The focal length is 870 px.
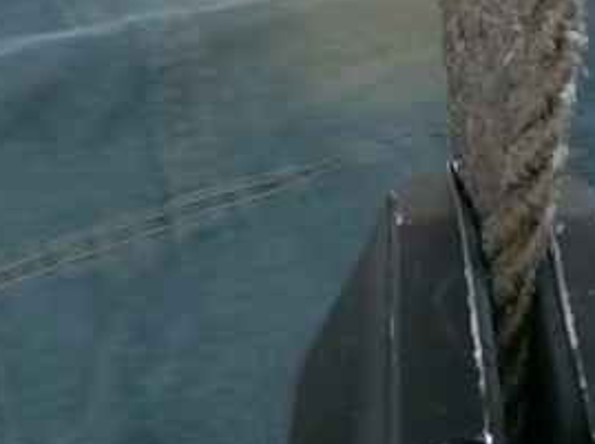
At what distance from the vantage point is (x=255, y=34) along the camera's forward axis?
268mm

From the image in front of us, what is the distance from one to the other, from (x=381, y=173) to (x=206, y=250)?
0.161ft

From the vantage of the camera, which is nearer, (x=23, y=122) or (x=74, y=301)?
(x=74, y=301)

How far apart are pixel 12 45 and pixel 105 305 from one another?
0.098 meters

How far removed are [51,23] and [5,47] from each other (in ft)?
0.158

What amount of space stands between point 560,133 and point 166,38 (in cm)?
20.5

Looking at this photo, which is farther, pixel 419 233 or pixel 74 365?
pixel 74 365

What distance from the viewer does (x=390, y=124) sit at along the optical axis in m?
0.238

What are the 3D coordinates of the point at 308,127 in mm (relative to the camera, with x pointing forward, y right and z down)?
(239, 3, -26)

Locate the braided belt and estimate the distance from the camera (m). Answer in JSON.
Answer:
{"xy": [527, 49], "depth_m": 0.065}

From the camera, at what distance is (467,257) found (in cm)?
7.0

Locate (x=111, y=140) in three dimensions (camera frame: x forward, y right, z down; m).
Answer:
(0.238, -0.049, -0.022)

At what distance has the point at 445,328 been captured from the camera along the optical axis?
0.065m

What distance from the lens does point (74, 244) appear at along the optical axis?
213 millimetres

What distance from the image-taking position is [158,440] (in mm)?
168

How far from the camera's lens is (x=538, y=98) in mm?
66

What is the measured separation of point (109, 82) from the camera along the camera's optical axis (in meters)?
0.252
